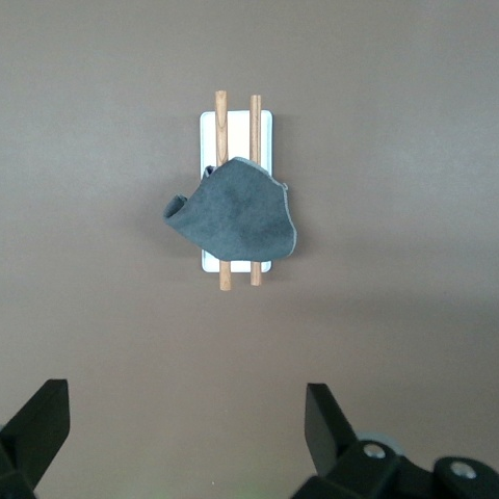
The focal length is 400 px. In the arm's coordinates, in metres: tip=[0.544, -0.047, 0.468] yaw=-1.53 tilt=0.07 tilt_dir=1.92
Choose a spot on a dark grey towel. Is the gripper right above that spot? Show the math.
Dark grey towel: pixel (236, 217)
Spot straight below the gripper: (223, 273)
Gap right in the image ~ 0.017 m
Gap up in the image ~ 0.069 m
Image right, in the arm's axes = (cos(yaw), sin(yaw)) = (cos(-1.53), sin(-1.53)) = (0.041, -0.999)
Image up, in the arm's axes = (-sin(yaw), cos(yaw)) = (0.999, 0.041)
Move = gap right * image right + gap up * image up = 0.017 * (0.041, -0.999) + 0.069 * (0.999, 0.041) = (0.070, -0.014) m
Goal = tip + move = (0.544, -0.047) + (0.070, -0.014) = (0.614, -0.061) m
Distance to move = sqrt(0.070**2 + (-0.014)**2) = 0.071 m
Lined up (within 0.02 m)? 0.071 >= 0.02, so no
